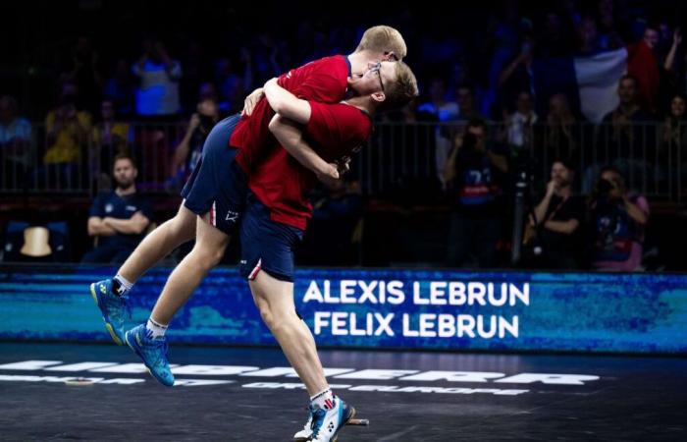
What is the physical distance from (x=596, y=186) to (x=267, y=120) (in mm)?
6262

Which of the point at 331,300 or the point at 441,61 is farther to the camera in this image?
the point at 441,61

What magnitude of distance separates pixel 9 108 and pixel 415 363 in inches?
266

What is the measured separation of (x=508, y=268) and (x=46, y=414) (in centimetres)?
501

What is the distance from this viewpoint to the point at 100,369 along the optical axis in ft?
32.4

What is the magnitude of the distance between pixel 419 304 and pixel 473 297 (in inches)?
16.4

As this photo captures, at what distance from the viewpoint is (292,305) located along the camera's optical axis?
7.00 metres

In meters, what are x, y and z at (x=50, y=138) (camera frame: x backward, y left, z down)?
(-15.05, 2.99, -0.85)

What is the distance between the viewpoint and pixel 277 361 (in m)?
10.4

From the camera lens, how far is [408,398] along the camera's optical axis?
858 centimetres

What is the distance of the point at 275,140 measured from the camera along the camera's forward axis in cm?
706

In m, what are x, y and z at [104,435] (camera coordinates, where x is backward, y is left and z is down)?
(-7.13, 1.16, 1.04)

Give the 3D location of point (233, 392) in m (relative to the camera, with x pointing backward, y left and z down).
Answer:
(-8.76, 0.66, 1.02)

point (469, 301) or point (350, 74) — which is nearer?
point (350, 74)

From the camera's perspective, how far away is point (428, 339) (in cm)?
1120

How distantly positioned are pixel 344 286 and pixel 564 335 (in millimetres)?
1701

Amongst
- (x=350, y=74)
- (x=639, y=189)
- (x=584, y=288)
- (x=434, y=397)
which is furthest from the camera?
(x=639, y=189)

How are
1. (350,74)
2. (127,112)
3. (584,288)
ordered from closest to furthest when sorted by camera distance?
(350,74) → (584,288) → (127,112)

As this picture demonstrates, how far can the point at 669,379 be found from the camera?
958 centimetres

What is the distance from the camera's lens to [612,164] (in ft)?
43.4

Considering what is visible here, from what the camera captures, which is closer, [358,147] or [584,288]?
[358,147]

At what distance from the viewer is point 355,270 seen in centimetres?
1129

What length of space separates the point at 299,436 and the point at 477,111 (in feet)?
26.1
